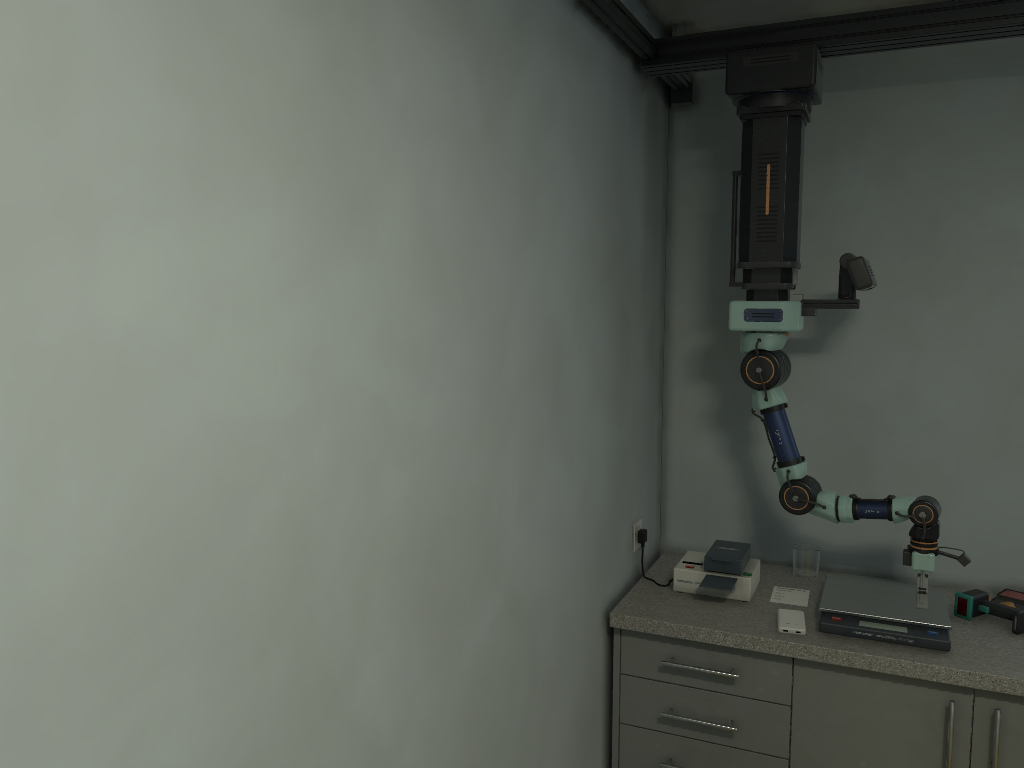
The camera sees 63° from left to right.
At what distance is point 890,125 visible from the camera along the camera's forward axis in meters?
2.439

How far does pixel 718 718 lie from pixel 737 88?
1654mm

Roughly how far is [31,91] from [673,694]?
2076 millimetres

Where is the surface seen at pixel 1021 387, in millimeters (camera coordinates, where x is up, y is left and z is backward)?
(-10, -1444, -2364)

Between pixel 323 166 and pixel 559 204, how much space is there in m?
0.856

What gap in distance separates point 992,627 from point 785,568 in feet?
2.011

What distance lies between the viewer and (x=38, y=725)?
29.42 inches

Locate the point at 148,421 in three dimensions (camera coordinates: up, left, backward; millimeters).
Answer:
(-38, 368, -844)

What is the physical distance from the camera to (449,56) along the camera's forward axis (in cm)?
137.5

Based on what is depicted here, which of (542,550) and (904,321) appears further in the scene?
(904,321)

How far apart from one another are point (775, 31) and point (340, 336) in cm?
161.3

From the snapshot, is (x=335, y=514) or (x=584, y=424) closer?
(x=335, y=514)

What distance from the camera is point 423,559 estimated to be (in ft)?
4.490

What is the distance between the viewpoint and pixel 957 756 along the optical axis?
6.510 ft

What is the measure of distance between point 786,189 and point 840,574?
121.9 centimetres

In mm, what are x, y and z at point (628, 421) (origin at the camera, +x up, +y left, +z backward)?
(-109, -340, -2433)

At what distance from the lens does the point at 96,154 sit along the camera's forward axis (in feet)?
2.546

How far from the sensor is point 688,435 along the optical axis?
9.082 ft

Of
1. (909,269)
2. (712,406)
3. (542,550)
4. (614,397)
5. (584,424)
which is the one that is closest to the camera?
(542,550)

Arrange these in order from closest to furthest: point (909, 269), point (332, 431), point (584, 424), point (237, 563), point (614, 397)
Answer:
point (237, 563)
point (332, 431)
point (584, 424)
point (614, 397)
point (909, 269)

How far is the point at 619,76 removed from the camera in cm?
221.4

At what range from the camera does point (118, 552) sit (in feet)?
2.683

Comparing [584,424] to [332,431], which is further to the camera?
[584,424]
